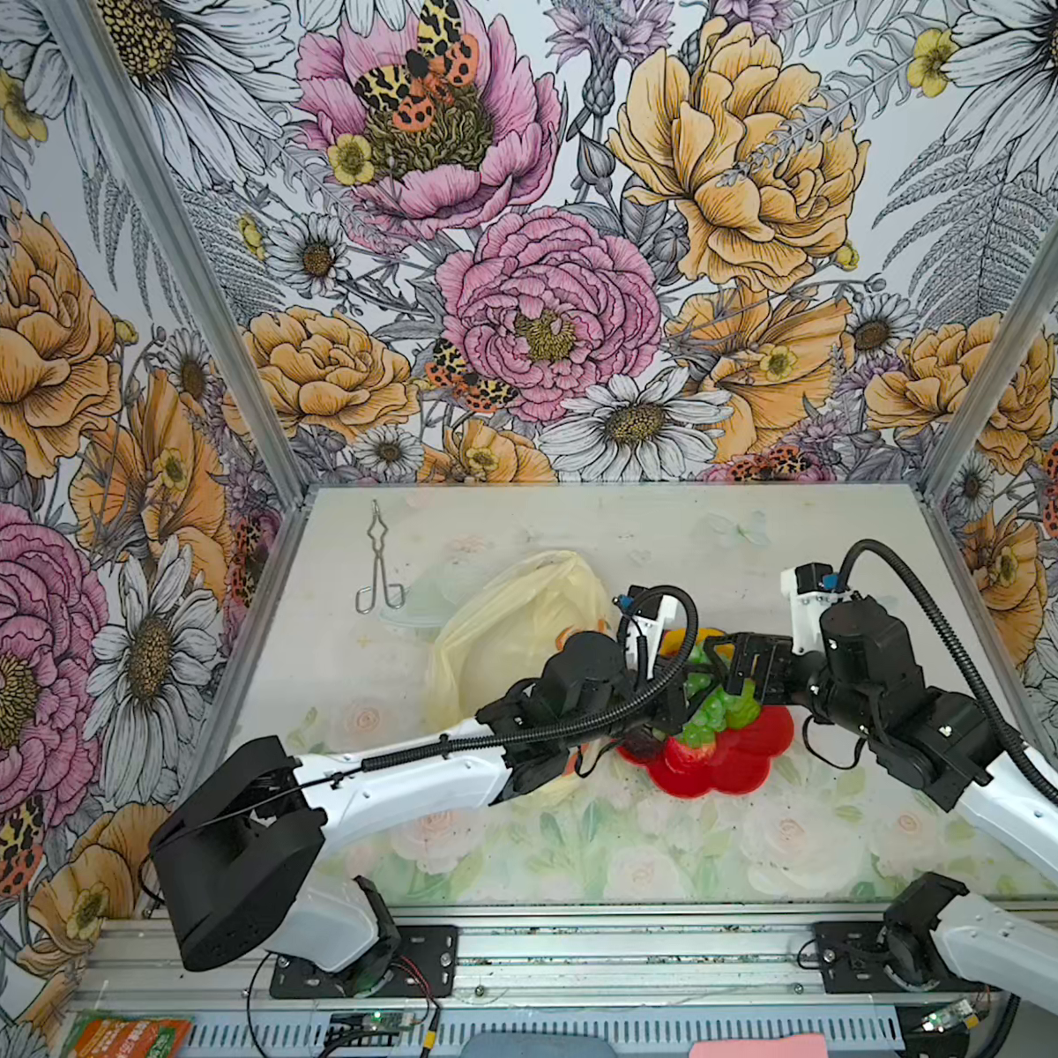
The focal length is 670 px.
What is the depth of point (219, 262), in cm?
94.8
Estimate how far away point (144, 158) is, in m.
0.82
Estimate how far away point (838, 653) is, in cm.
57.5
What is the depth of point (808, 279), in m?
0.98
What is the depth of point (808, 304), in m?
1.01
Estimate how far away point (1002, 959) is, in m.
0.58
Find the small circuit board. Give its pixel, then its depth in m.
(368, 1022), 0.719 m
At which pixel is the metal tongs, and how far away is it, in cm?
(376, 531), 117.9 cm
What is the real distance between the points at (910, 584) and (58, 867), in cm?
89.5
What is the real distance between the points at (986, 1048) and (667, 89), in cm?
112.5
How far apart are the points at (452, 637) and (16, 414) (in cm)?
52.1
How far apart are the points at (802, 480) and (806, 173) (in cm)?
56.4
